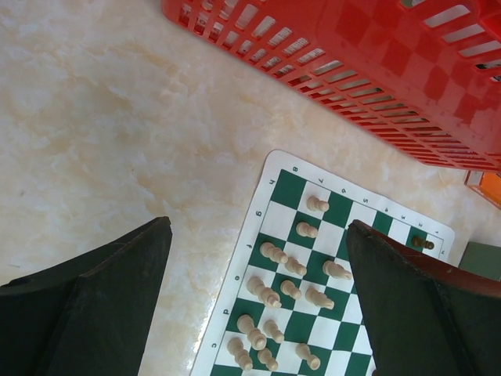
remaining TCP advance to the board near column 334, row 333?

2.7 cm along the approach axis.

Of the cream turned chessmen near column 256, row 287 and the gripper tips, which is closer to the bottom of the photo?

The cream turned chessmen near column 256, row 287 is closer to the bottom edge than the gripper tips.

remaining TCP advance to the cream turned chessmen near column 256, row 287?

4.6 cm along the approach axis.

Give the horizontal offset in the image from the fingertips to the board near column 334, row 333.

That's 10.0 cm to the right.

